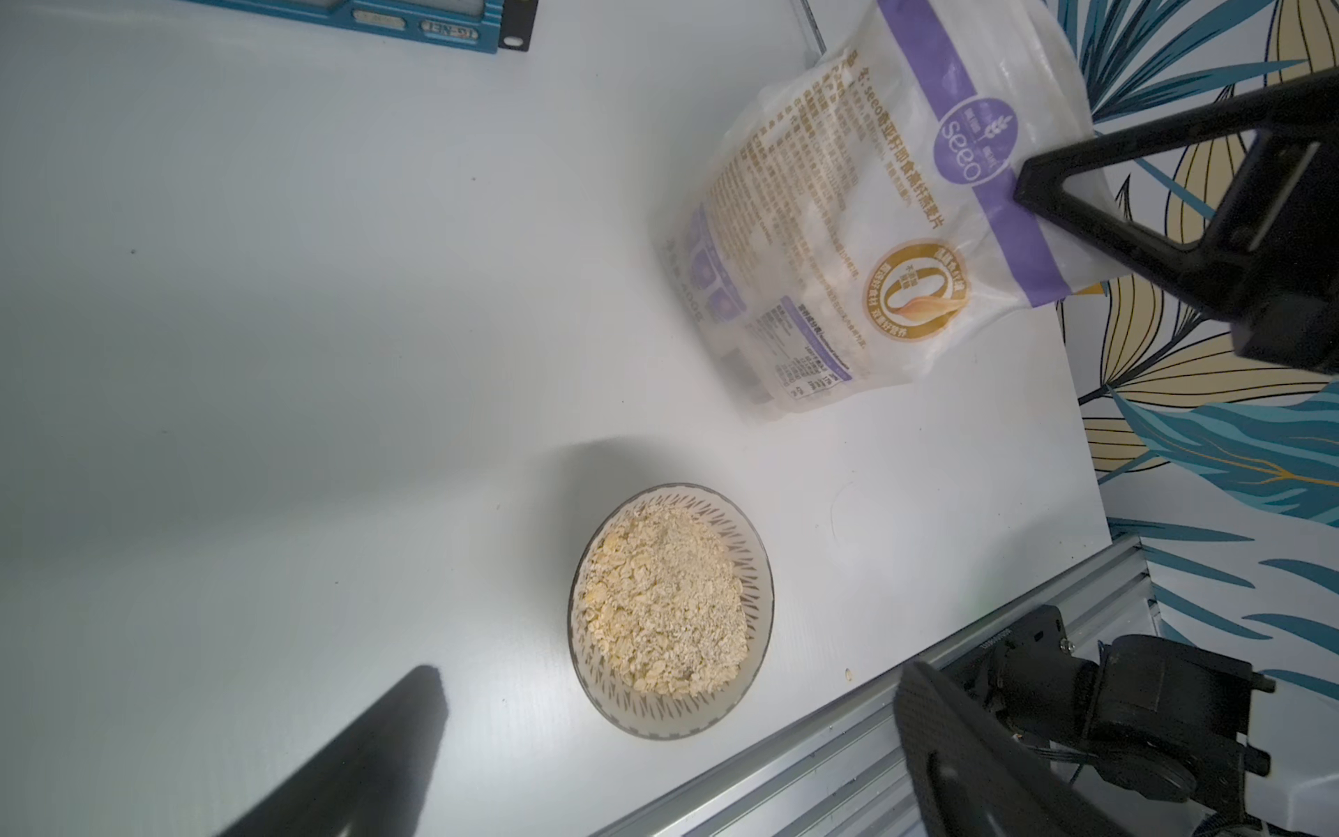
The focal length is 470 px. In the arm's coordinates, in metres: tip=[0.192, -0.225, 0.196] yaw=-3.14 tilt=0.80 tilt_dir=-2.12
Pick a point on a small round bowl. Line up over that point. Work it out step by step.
Small round bowl: at (653, 716)
Spot straight below the gripper: (508, 575)
Error right in the picture ≈ 0.063 m
Error up in the picture ≈ -0.060 m
Picture right, in the arm's axes = (cos(yaw), sin(yaw)) = (cos(-3.14), sin(-3.14)) = (-1.000, -0.002)
Picture up, in the arm's axes = (-sin(yaw), cos(yaw)) = (0.002, -1.000)
Move = error right × picture right + error up × picture up = 0.063 × (-1.000, -0.002) + (-0.060) × (0.002, -1.000) = (-0.063, 0.060) m
New position = tip + move = (0.192, -0.225) + (-0.063, 0.060) = (0.129, -0.165) m
Length of the move = √((-0.063)² + 0.060²) = 0.087 m
Lined up before the move (within 0.02 m)? 0.087 ≥ 0.02, so no
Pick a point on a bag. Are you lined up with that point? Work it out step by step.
Bag: at (853, 242)
Spot straight below the gripper: (508, 575)
Error right in the picture ≈ 0.128 m
Error up in the picture ≈ 0.152 m
Picture right, in the arm's axes = (cos(yaw), sin(yaw)) = (cos(-3.14), sin(-3.14)) = (-1.000, -0.002)
Picture up, in the arm's axes = (-sin(yaw), cos(yaw)) = (0.002, -1.000)
Move = error right × picture right + error up × picture up = 0.128 × (-1.000, -0.002) + 0.152 × (0.002, -1.000) = (-0.128, -0.152) m
New position = tip + move = (0.192, -0.225) + (-0.128, -0.152) = (0.064, -0.377) m
Length of the move = √((-0.128)² + (-0.152)²) = 0.199 m
Lined up (within 0.02 m)? 0.199 ≥ 0.02, so no
